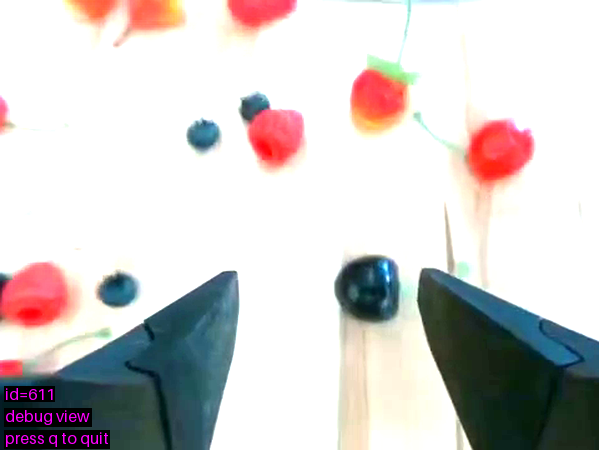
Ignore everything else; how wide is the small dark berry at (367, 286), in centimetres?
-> 2.4 cm
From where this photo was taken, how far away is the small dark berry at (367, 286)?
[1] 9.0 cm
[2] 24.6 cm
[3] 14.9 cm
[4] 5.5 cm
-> 3
